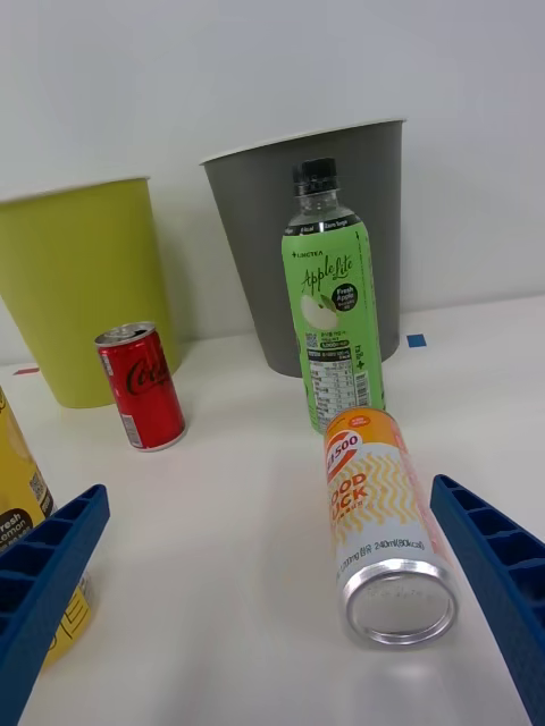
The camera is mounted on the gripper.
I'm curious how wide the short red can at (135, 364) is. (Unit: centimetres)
Roughly 4.9 centimetres.

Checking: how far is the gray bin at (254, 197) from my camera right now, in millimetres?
Roughly 393 millimetres.

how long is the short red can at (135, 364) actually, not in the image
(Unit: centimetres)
Roughly 11.2 centimetres.

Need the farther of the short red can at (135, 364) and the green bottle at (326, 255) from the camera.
The short red can.

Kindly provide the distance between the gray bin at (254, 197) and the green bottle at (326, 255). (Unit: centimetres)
Roughly 13.2 centimetres.

